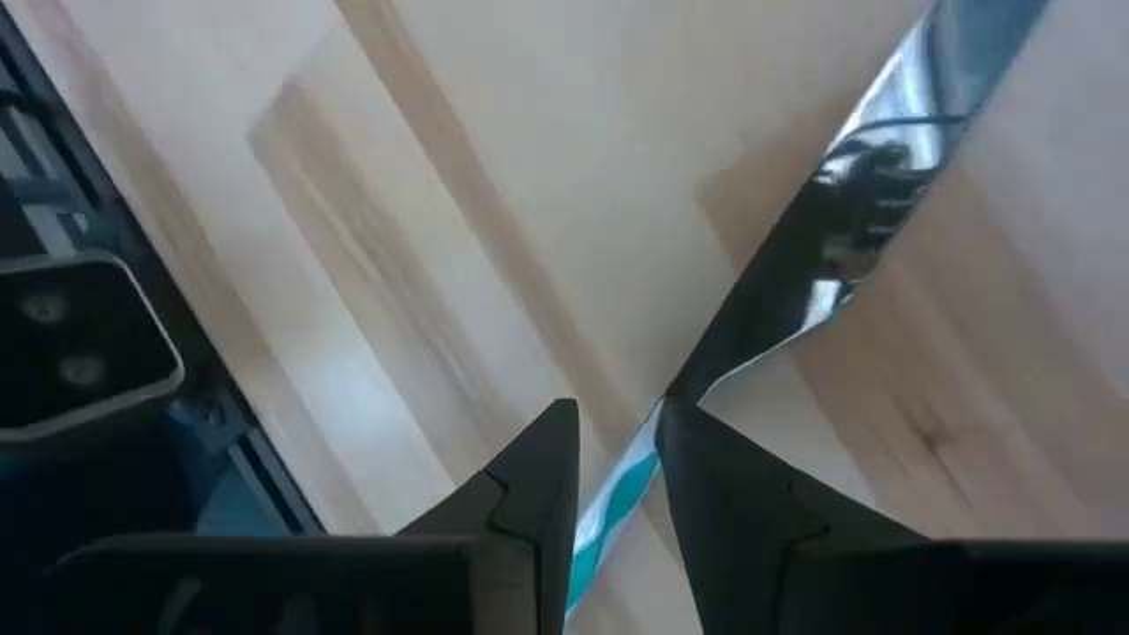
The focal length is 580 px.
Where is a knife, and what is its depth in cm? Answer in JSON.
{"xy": [888, 156], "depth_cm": 9.1}
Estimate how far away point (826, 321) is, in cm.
10.3
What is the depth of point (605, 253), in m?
0.116
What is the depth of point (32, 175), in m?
0.171
